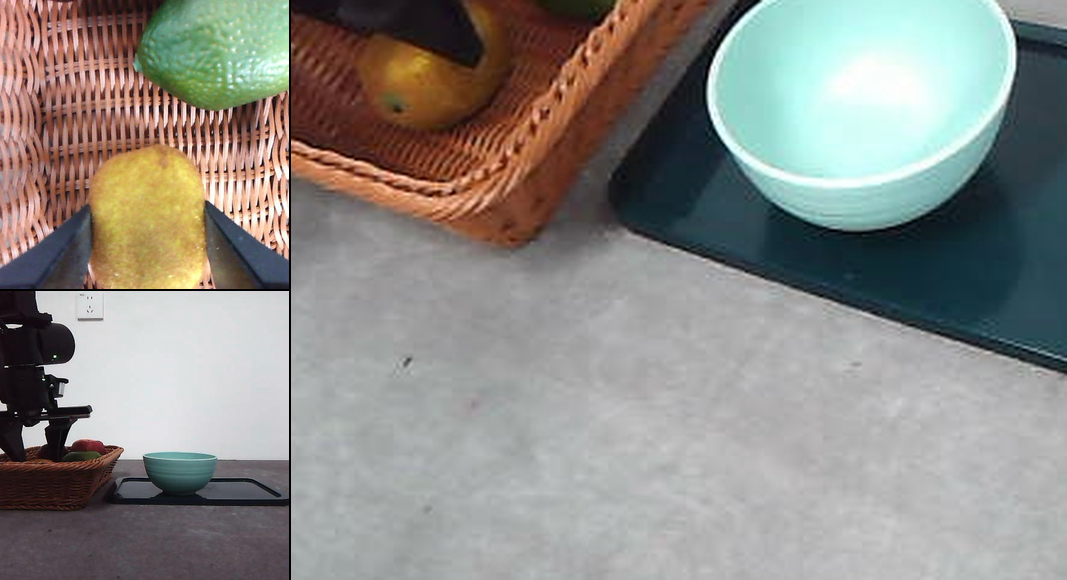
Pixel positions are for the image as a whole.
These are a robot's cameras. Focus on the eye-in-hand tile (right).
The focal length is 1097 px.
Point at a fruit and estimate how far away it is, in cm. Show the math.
Position in the image: (429, 87)
Edge pixels: (368, 99), (509, 44)
Size in pixels = √((509 - 368)² + (99 - 44)²) = 151 px
Actual size ≈ 6.9 cm
Depth = focal length × actual size / size in pixels = 1097 × 6.9 / 151 = 50.1 cm
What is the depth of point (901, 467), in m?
0.407
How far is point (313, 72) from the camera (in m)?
0.539
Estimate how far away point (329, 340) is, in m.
0.493
